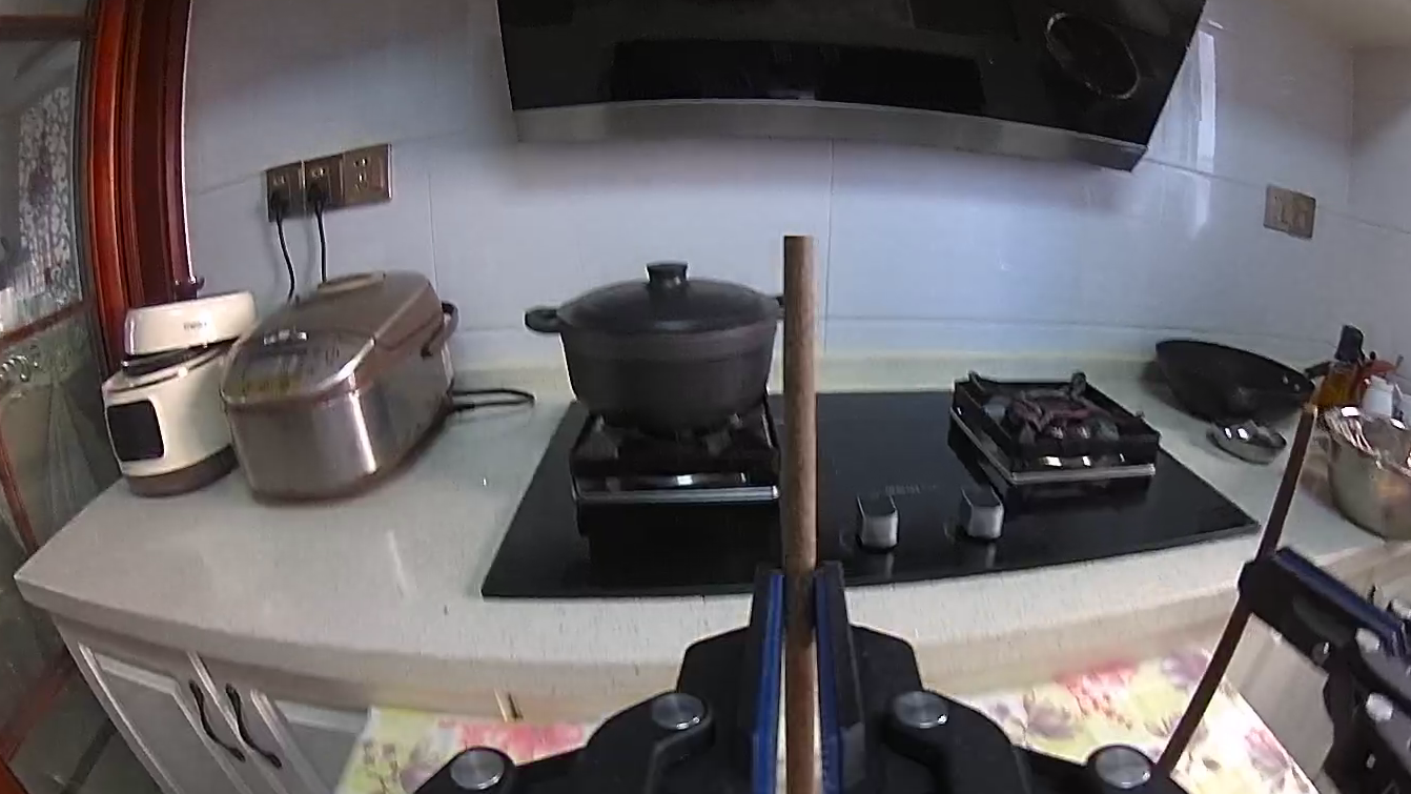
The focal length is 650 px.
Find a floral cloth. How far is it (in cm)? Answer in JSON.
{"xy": [1236, 771], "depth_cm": 40.4}
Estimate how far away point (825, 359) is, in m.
1.00
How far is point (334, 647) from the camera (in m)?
0.40
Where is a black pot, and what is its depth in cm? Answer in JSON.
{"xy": [665, 353], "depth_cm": 57.8}
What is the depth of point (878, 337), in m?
1.00
